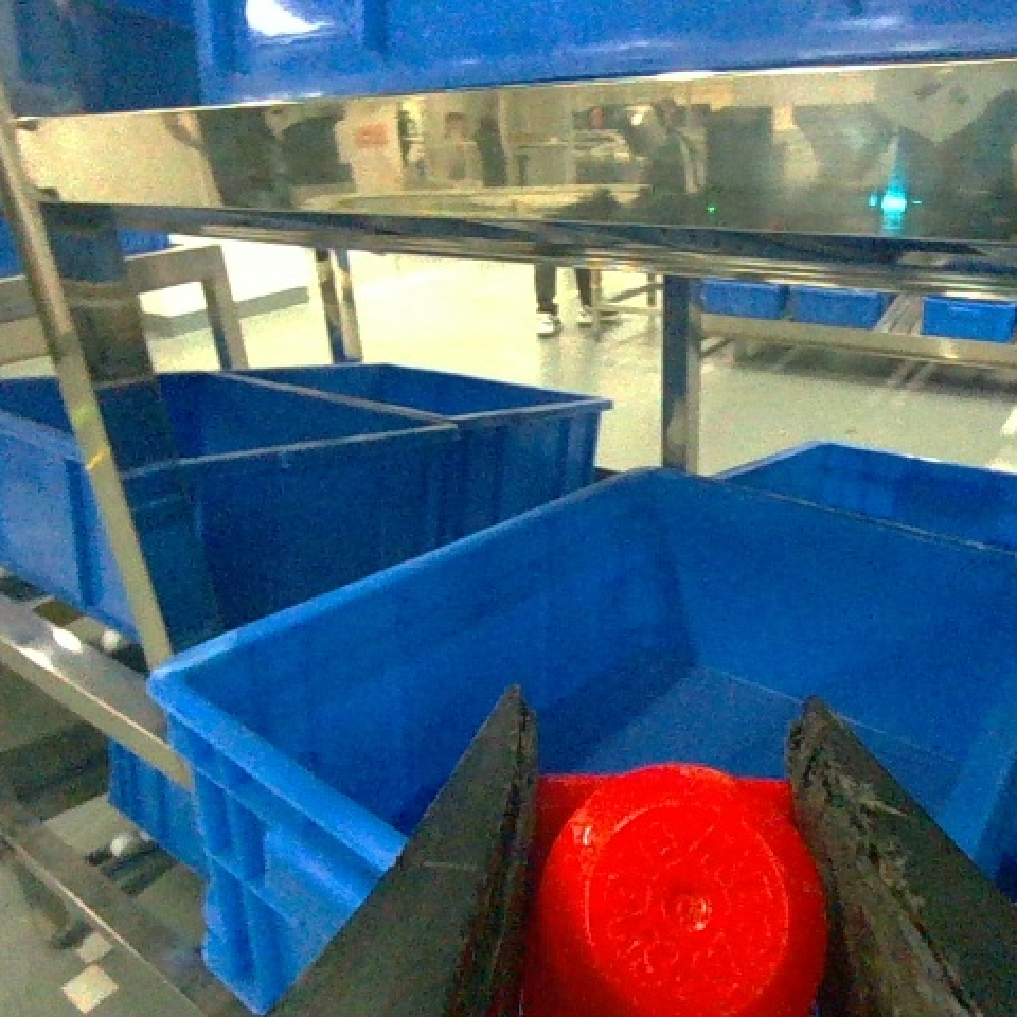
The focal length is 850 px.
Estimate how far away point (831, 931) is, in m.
0.08
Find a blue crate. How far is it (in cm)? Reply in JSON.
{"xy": [592, 638], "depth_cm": 67.8}
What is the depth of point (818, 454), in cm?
102.4
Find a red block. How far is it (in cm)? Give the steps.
Position in the image: (676, 901)
Edge pixels: (537, 889), (823, 889)
Apparent size = 823 - 537 = 286 px
Real size ≈ 2.6 cm
Depth = focal length * real size / apparent size = 850 * 2.6 / 286 = 7.7 cm
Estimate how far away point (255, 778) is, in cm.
31.6
